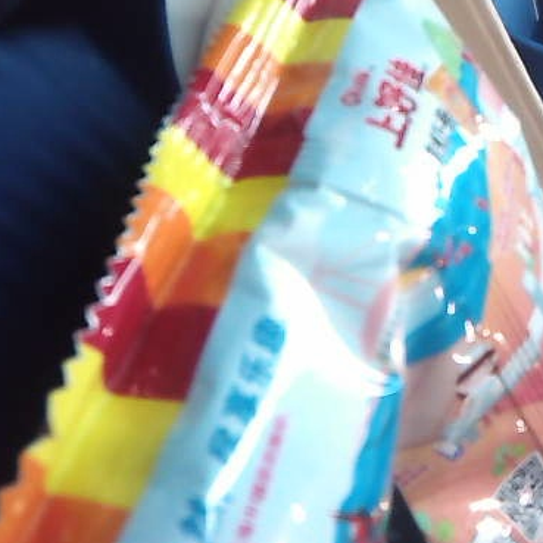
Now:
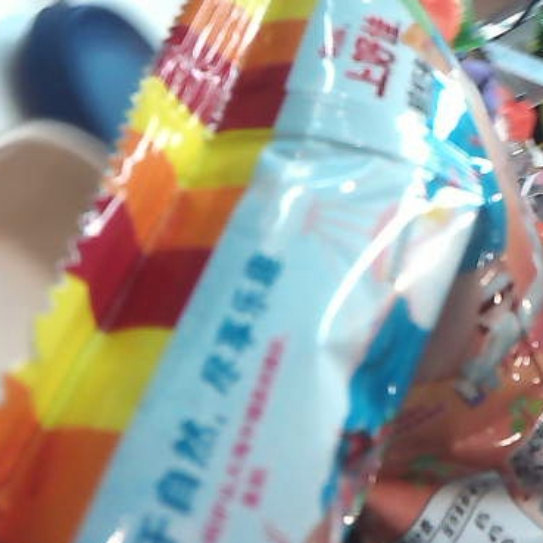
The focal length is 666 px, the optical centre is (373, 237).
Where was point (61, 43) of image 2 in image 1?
out of view
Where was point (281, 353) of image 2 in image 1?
moved
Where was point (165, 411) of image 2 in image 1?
moved
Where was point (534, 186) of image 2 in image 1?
out of view
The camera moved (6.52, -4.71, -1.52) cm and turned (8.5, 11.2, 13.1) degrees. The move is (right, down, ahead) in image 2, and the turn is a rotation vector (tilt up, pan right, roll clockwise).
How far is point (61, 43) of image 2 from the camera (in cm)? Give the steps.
Match in image 1: out of view, so can't triangulate
Estimated depth ≈ 28.7 cm
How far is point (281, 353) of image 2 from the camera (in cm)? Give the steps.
Match in image 1: it moved, so can't triangulate
Estimated depth ≈ 6.6 cm
